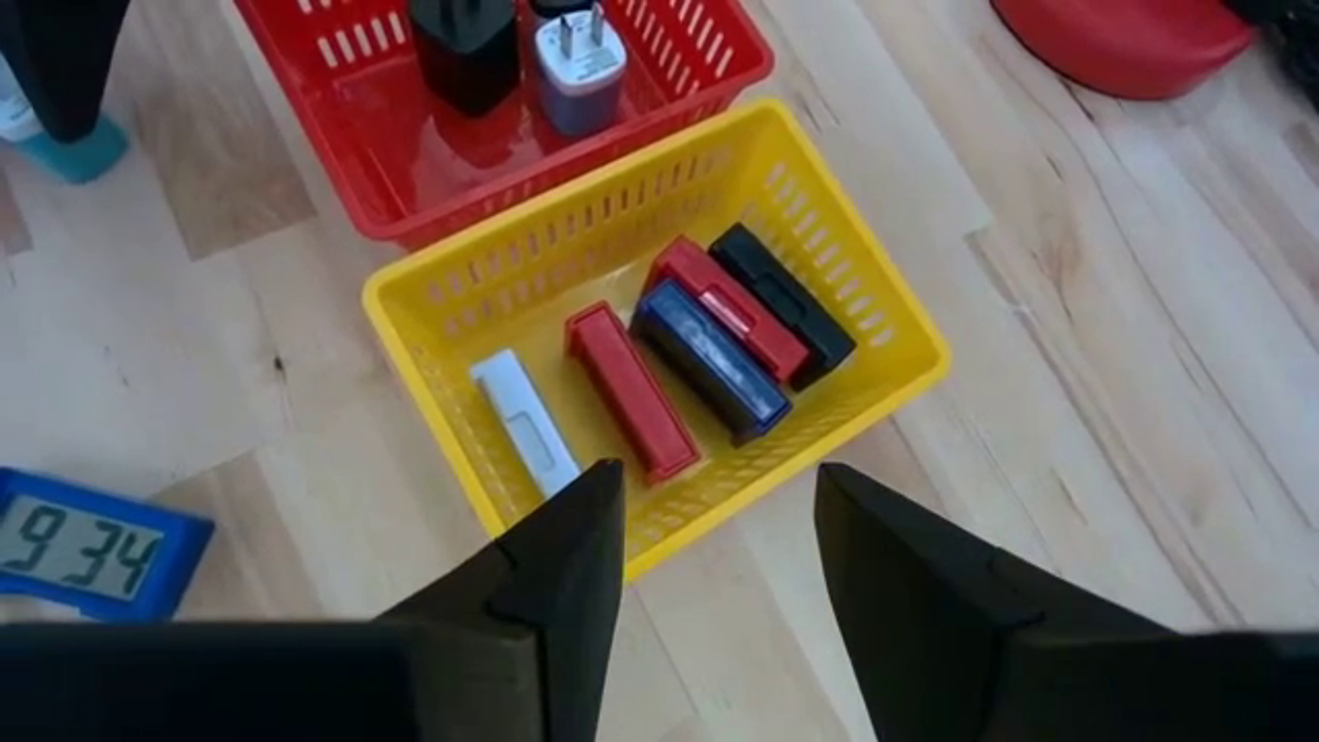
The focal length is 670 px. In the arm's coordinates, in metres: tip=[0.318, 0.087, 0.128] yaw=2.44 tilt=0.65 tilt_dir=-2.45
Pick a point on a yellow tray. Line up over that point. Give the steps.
Yellow tray: pixel (413, 310)
Going straight down, the gripper lands at: (654, 523)
Error right in the image: about -0.077 m
Error up in the image: about 0.065 m
Image right, in the arm's axes = (cos(yaw), sin(yaw)) = (cos(2.44), sin(2.44)) = (-0.764, 0.645)
Image up, in the arm's axes = (-sin(yaw), cos(yaw)) = (-0.645, -0.764)
Move = error right * image right + error up * image up = -0.077 * (-0.764, 0.645) + 0.065 * (-0.645, -0.764) = (0.017, -0.099) m
New position = tip + move = (0.318, 0.087) + (0.017, -0.099) = (0.335, -0.012) m
Distance to move = sqrt(0.017^2 + (-0.099)^2) = 0.100 m
Lined up to begin with (within 0.02 m)? 0.100 >= 0.02, so no
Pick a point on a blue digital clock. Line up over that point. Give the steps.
Blue digital clock: pixel (83, 547)
Going straight down, the gripper lands at: (654, 523)
Error right in the image: about -0.174 m
Error up in the image: about -0.008 m
Image right, in the arm's axes = (cos(yaw), sin(yaw)) = (cos(2.44), sin(2.44)) = (-0.764, 0.645)
Image up, in the arm's axes = (-sin(yaw), cos(yaw)) = (-0.645, -0.764)
Move = error right * image right + error up * image up = -0.174 * (-0.764, 0.645) + (-0.008) * (-0.645, -0.764) = (0.138, -0.106) m
New position = tip + move = (0.318, 0.087) + (0.138, -0.106) = (0.456, -0.019) m
Distance to move = sqrt(0.138^2 + (-0.106)^2) = 0.174 m
Lined up to begin with (within 0.02 m)? 0.174 >= 0.02, so no
